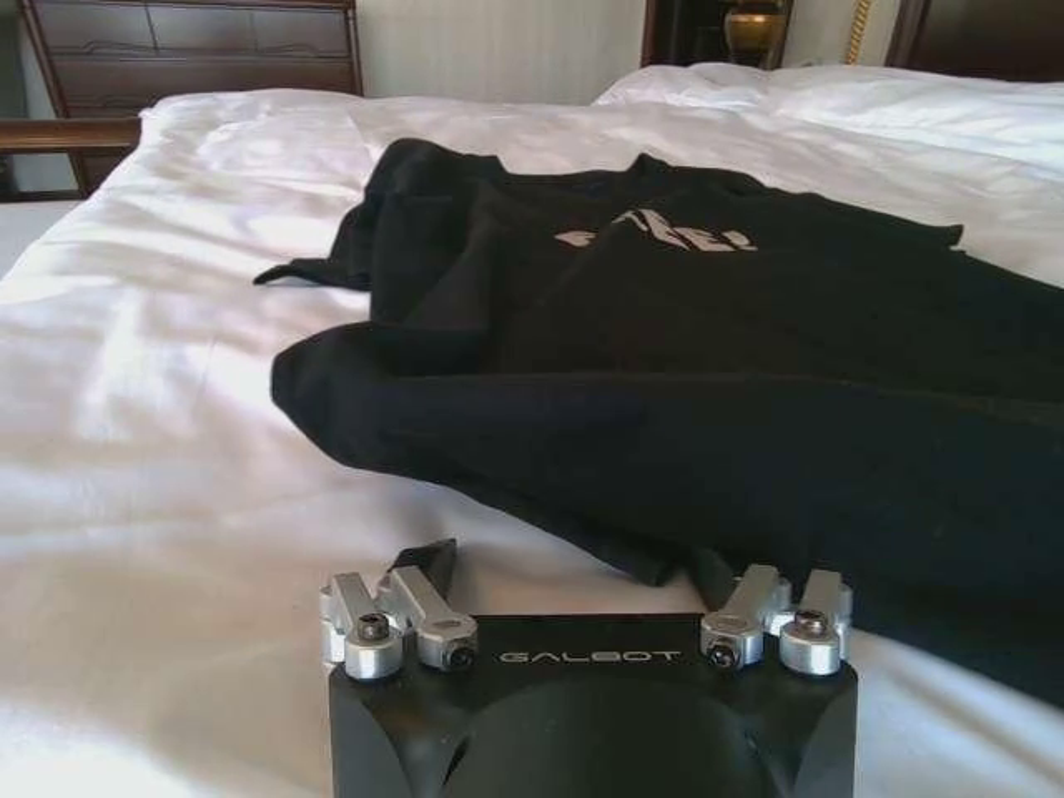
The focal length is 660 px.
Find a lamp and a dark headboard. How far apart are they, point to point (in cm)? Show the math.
Lamp: at (752, 32), depth ≈ 233.8 cm
Dark headboard: at (1009, 40), depth ≈ 175.0 cm
Difference across the image ≈ 61.4 cm
Depth difference = 233.8 - 175.0 = 58.8 cm
Total distance = √(difference across the image² + depth difference²) = √(61.4² + 58.8²) = 85.0 cm
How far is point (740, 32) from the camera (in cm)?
235.6
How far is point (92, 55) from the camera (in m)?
2.397
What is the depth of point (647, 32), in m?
3.413
